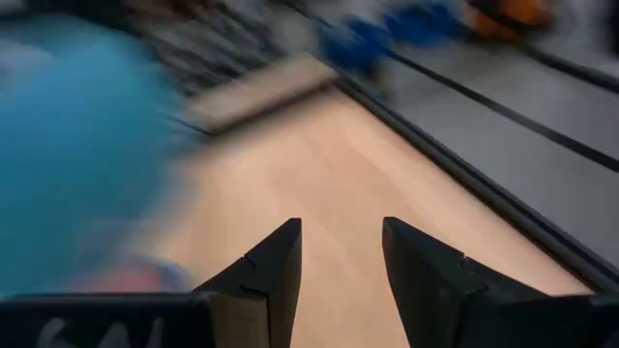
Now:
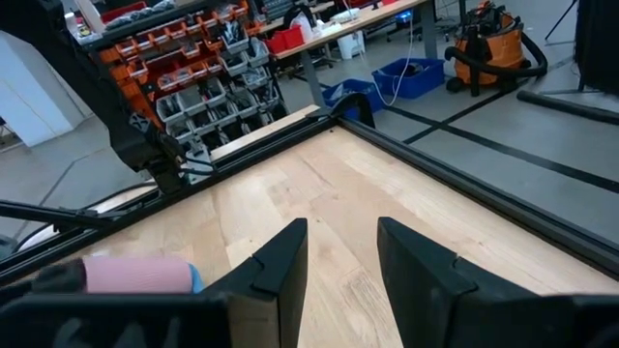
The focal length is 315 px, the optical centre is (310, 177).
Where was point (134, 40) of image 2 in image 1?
out of view
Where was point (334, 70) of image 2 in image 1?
[339, 6]
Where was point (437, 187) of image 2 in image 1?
[460, 193]
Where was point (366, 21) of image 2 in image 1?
out of view
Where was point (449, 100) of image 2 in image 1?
[462, 54]
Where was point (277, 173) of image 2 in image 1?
[271, 146]
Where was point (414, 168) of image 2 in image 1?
[433, 163]
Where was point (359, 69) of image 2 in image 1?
[368, 8]
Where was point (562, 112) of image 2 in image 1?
[580, 79]
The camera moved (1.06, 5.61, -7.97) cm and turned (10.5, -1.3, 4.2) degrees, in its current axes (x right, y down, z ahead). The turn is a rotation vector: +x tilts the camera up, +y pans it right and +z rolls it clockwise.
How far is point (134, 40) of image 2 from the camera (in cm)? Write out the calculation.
In image 1: out of view, so can't triangulate
Depth ~ 192.8 cm
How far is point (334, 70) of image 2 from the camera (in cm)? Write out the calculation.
In image 1: (339, 6)
Lens distortion: small
Without the rotation = (339, 6) rotated by (-10.5, 1.3, -4.2) degrees = (334, 73)
Parallax in y = 73 - 70 = 3 px, too small to triangulate
Depth ~ 401.5 cm
